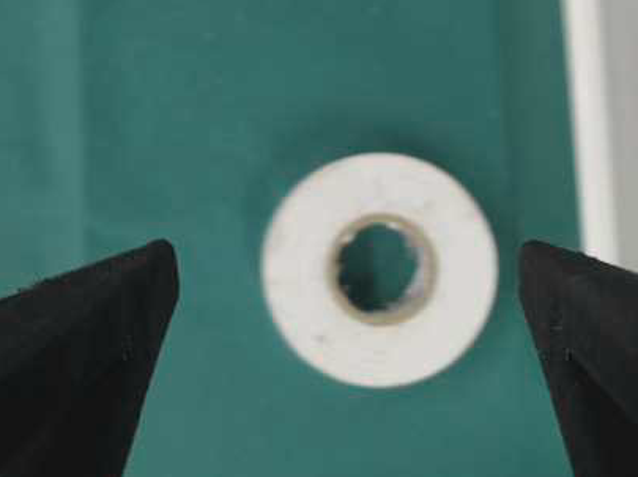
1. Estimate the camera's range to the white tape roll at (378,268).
34.1 cm
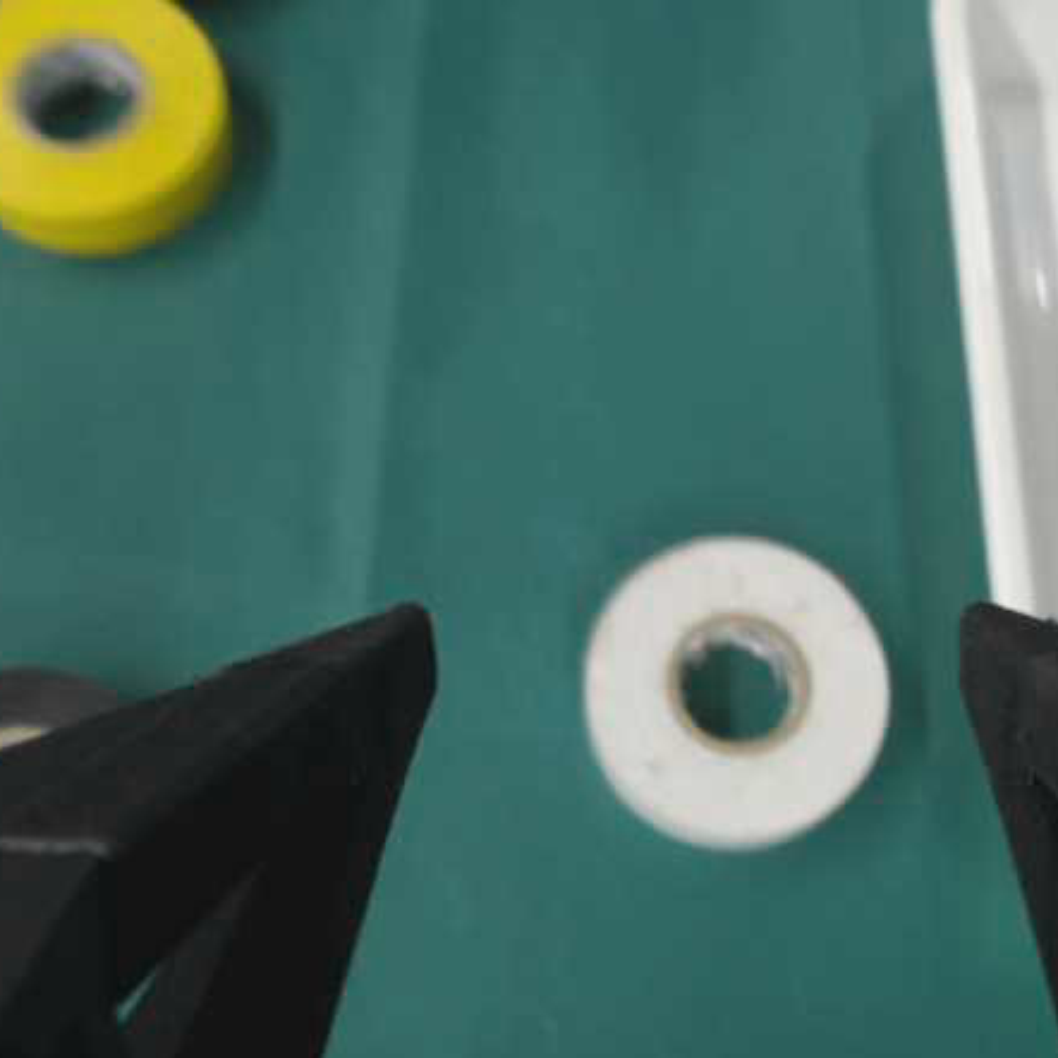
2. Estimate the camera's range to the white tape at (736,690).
39.6 cm
